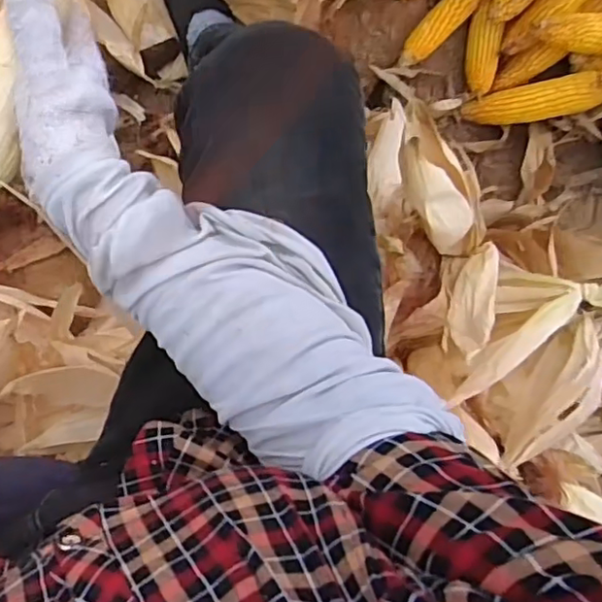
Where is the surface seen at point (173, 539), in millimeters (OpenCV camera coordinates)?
(-65, 118, 302)

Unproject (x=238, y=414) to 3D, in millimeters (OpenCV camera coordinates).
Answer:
(-41, 71, 387)

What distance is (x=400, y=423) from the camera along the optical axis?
1.104 feet

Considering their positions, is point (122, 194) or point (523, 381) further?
point (523, 381)

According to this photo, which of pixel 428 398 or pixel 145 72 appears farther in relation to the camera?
pixel 145 72

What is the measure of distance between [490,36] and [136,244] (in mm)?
757

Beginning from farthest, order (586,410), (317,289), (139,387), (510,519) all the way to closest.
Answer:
(586,410)
(139,387)
(317,289)
(510,519)

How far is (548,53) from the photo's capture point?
92.7 centimetres

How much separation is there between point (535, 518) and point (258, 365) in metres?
0.16

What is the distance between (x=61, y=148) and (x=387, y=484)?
0.27 metres

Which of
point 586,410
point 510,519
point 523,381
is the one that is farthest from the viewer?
point 523,381

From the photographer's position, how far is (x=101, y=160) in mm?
373

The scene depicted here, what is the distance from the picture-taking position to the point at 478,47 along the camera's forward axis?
3.077ft

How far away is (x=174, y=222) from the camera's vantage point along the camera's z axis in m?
0.38

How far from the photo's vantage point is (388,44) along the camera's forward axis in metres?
0.93

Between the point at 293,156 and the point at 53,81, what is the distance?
0.508ft

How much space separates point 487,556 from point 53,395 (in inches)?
21.21

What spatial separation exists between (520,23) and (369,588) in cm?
86.4

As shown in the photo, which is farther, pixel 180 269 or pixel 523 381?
pixel 523 381

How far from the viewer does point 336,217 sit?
412mm

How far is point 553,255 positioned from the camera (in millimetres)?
743

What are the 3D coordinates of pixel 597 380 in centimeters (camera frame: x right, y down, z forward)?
(29.0, 7.8, 65.9)

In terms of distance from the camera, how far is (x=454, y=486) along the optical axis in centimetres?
30.1
